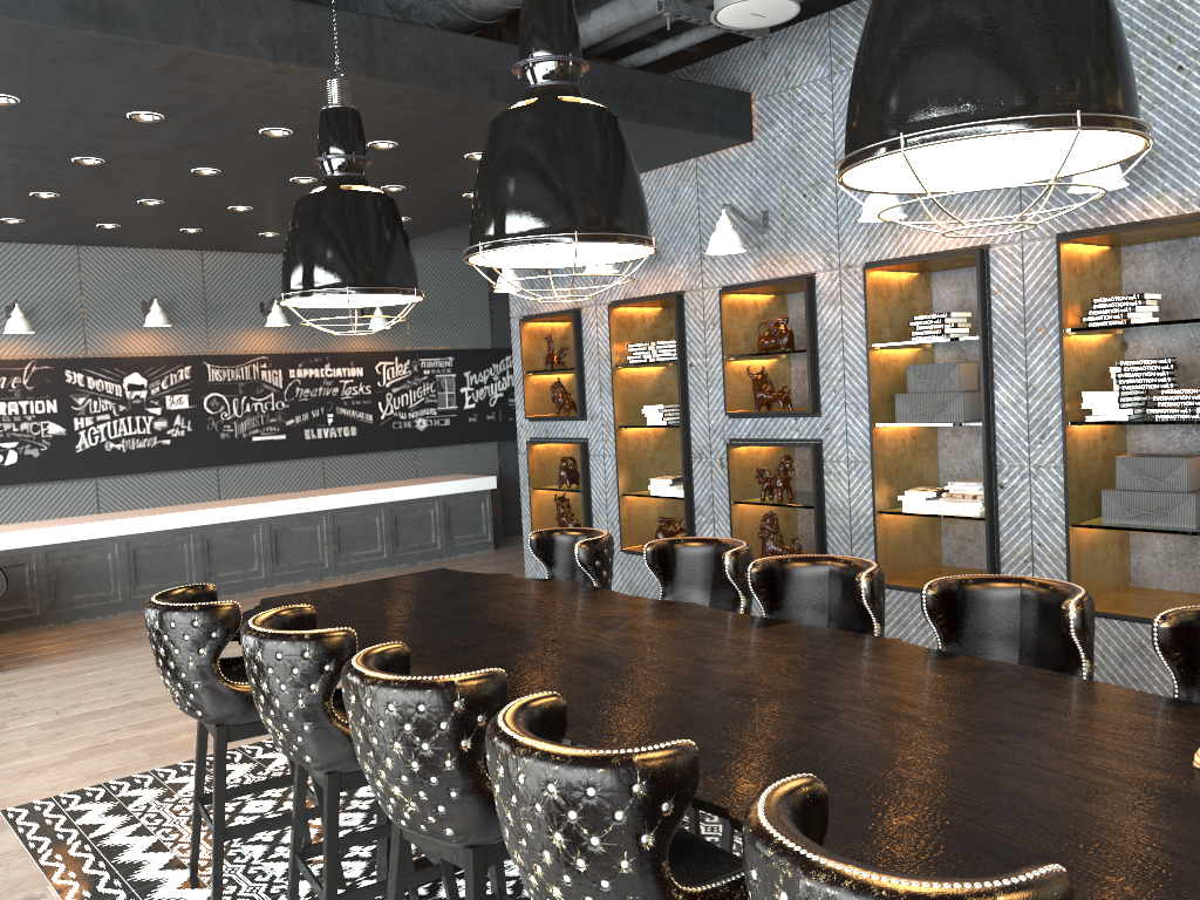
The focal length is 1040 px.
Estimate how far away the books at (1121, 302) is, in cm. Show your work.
Edge pixels: (1092, 302), (1160, 299)
Physical span ~ 32.4 cm
Span in the image = sqrt((1160 - 1092)**2 + (302 - 299)**2) = 68 px
Depth = focal length * physical span / span in the image = 1040 * 32.4 / 68 = 495.5 cm
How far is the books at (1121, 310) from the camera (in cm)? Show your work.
Edge pixels: (1088, 311), (1158, 307)
Physical span ~ 33.3 cm
Span in the image = sqrt((1158 - 1088)**2 + (311 - 307)**2) = 70 px
Depth = focal length * physical span / span in the image = 1040 * 33.3 / 70 = 494.7 cm
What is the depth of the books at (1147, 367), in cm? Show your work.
Edge pixels: (1108, 368), (1174, 363)
Physical span ~ 30.8 cm
Span in the image = sqrt((1174 - 1108)**2 + (368 - 363)**2) = 66 px
Depth = focal length * physical span / span in the image = 1040 * 30.8 / 66 = 485.3 cm
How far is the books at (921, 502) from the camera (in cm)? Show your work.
Edge pixels: (901, 502), (941, 501)
Physical span ~ 22.0 cm
Span in the image = sqrt((941 - 901)**2 + (502 - 501)**2) = 40 px
Depth = focal length * physical span / span in the image = 1040 * 22.0 / 40 = 572.0 cm
